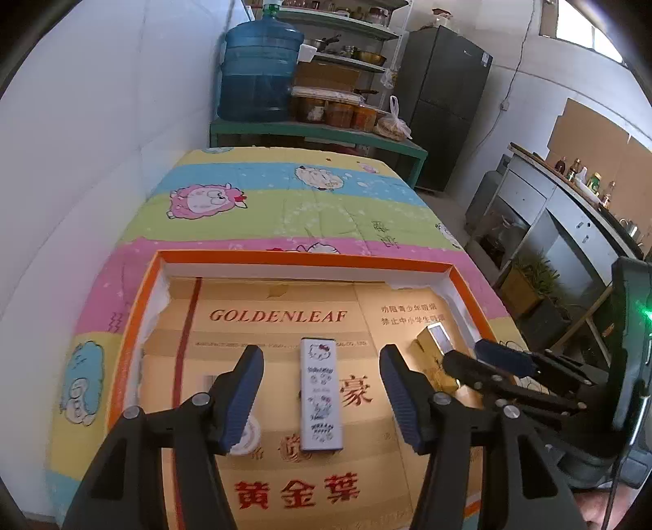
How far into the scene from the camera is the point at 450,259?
1.063ft

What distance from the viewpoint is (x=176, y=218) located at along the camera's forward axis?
10.81 inches

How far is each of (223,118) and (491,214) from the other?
1.424 metres

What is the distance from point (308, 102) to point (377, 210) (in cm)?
64.0

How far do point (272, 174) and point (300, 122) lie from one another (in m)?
0.517

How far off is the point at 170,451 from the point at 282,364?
0.102 m

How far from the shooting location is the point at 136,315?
0.142 m

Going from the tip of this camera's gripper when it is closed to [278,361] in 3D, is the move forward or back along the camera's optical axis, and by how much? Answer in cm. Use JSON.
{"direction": "forward", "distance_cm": 3.9}

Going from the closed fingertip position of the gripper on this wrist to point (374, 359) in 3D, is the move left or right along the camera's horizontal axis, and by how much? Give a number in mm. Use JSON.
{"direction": "right", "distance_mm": 40}

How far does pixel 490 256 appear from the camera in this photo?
122.3 cm

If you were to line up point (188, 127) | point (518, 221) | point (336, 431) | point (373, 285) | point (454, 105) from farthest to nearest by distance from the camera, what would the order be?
point (454, 105) → point (518, 221) → point (188, 127) → point (373, 285) → point (336, 431)

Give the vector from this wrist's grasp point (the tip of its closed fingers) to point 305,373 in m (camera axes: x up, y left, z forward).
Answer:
(-0.023, 0.011, 0.025)

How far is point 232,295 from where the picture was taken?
20.5cm

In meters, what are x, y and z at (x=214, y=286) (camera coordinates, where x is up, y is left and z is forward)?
(-0.002, 0.096, 0.207)

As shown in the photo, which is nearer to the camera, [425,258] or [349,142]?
[425,258]

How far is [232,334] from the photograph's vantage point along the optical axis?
0.179m

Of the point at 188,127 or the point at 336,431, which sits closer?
the point at 336,431

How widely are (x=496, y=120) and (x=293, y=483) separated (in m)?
2.376

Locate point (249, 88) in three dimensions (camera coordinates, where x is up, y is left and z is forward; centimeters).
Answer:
(65.1, 24.4, 61.7)

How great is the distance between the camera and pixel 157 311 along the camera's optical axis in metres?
0.175

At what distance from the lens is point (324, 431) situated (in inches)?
5.18

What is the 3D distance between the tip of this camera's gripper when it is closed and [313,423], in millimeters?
49

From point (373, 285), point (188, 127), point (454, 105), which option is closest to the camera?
point (373, 285)

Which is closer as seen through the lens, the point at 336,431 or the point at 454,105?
the point at 336,431

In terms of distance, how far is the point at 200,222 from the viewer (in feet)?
0.903

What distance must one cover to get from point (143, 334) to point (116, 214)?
195 mm

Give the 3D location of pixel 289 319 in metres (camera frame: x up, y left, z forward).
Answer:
(-0.028, 0.027, 0.200)
